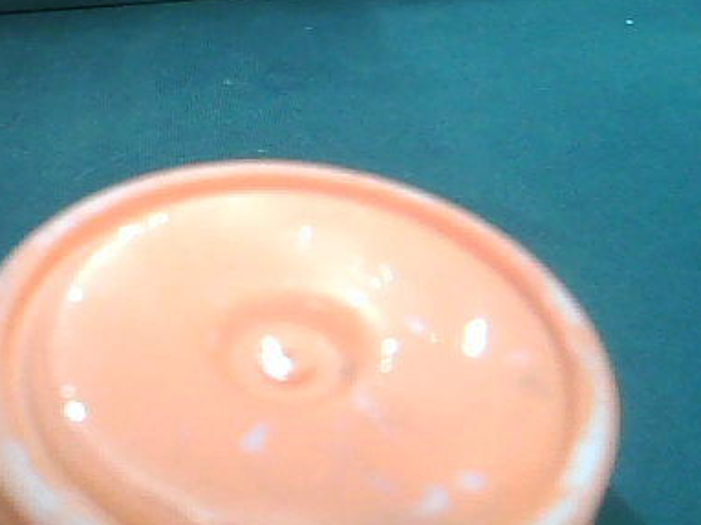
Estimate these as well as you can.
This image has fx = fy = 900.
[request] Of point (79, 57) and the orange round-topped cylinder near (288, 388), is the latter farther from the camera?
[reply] Nope.
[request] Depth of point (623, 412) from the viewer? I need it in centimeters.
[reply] 54.9 centimetres or so.
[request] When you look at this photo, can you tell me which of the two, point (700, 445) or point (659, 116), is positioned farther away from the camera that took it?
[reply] I think point (659, 116).
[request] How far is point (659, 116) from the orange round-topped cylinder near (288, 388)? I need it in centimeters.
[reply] They're about 76.2 centimetres apart.
